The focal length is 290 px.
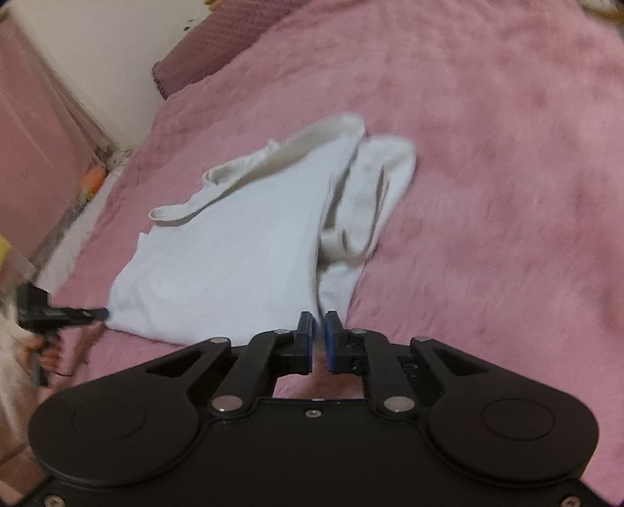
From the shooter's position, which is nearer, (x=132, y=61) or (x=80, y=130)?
(x=80, y=130)

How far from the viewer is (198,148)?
796 millimetres

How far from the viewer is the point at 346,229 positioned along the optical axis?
196 millimetres

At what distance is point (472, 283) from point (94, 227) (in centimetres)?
150.6

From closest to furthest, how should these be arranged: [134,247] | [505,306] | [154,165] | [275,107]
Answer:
[505,306], [134,247], [275,107], [154,165]

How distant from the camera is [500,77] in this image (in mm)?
231

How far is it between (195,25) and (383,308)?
6.578 feet

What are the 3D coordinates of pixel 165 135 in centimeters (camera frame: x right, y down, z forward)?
(-63.7, -51.9, 107.7)

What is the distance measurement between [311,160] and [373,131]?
80mm

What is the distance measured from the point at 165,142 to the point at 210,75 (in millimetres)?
603

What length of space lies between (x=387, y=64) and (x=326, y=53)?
39.1 centimetres

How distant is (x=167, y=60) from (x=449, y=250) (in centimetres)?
203.8

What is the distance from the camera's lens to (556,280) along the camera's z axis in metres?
0.108

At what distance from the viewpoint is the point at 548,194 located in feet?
0.450

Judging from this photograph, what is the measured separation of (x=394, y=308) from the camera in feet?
0.521

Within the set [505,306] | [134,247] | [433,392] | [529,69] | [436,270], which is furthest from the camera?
[134,247]

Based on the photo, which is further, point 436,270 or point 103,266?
point 103,266

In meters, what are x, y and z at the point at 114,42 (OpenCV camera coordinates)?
(-1.288, -1.381, 1.176)

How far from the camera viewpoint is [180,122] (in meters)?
1.047

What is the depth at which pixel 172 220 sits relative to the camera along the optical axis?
0.393m

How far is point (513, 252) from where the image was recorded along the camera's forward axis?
0.135 meters

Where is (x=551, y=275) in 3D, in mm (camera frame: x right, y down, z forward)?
(121, 11, 112)

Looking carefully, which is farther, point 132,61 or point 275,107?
point 132,61
